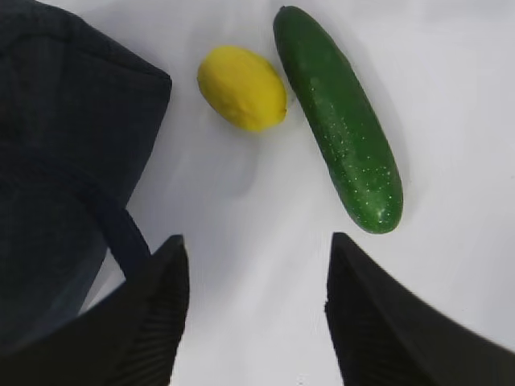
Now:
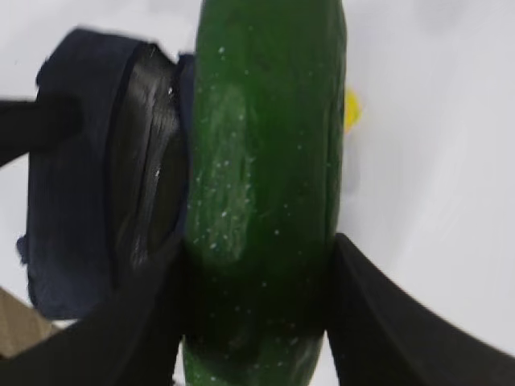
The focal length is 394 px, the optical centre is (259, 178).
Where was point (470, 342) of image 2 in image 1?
on the gripper
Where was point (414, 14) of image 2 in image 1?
[348, 12]
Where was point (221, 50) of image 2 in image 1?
moved
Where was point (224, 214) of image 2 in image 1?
moved
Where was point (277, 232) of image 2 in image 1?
moved
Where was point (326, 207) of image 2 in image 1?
on the gripper
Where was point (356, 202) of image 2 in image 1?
[250, 232]
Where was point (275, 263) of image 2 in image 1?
moved
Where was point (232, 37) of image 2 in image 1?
moved
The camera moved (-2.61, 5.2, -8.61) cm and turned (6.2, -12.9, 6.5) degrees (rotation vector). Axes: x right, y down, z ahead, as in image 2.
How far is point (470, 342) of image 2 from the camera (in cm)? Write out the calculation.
In image 1: it moves with the camera, so can't triangulate
Depth by eye ≈ 6.7 cm
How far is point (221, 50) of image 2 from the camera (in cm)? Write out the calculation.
In image 1: it moved, so can't triangulate
Depth by eye ≈ 10.1 cm
